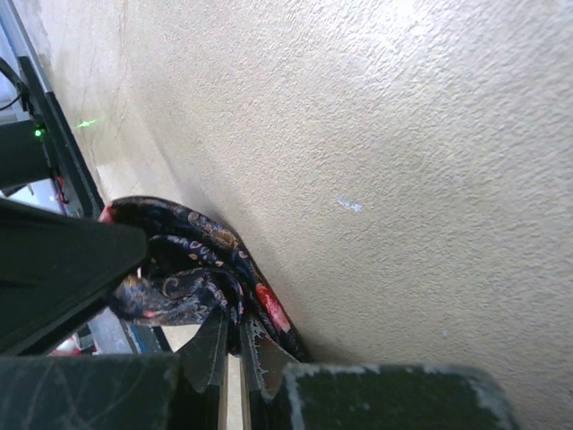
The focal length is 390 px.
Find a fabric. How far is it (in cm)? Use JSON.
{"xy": [201, 277], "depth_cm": 13.7}
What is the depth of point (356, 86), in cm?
8.0
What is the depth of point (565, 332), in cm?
6.1
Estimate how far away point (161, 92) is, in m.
0.16
